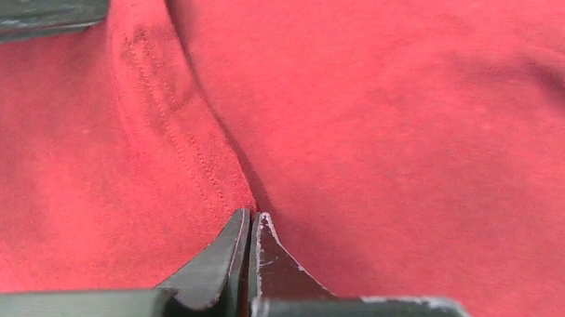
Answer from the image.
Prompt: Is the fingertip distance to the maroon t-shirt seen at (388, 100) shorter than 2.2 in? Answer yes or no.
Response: No

